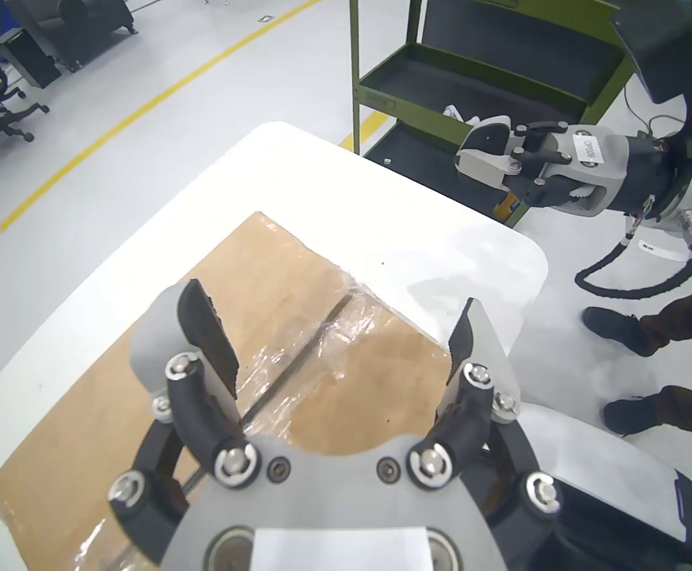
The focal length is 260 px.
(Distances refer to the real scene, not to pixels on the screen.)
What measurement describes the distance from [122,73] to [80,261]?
1900mm

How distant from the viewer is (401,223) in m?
0.414

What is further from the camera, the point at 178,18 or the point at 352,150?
the point at 178,18

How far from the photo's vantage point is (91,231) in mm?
1272

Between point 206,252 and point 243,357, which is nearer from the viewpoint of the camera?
point 243,357

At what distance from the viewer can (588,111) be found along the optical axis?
1.724 feet

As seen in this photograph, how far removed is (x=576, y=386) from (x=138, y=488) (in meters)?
1.186

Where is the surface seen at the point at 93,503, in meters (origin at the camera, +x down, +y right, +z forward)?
(0.143, -0.161, 0.152)

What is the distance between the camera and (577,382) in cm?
82.8

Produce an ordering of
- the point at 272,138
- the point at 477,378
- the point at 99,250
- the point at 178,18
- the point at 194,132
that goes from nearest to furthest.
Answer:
1. the point at 477,378
2. the point at 272,138
3. the point at 99,250
4. the point at 194,132
5. the point at 178,18

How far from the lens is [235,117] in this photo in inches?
61.96

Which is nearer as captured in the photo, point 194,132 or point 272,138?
point 272,138

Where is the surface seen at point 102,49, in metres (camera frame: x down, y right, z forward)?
(-2.361, -2.318, 2.248)

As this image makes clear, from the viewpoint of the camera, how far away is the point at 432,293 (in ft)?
1.194

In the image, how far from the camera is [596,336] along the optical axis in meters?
0.881

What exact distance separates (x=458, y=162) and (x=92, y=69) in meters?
3.499

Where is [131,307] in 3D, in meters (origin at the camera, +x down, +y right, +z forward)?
(0.032, -0.319, 0.391)

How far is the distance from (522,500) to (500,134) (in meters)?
0.260

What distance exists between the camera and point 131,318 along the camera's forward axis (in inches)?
15.11

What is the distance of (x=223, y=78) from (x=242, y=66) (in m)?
0.193

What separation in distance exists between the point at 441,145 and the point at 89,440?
1.386 meters

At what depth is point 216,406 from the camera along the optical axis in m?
0.075

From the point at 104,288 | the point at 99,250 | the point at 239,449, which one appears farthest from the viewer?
the point at 99,250
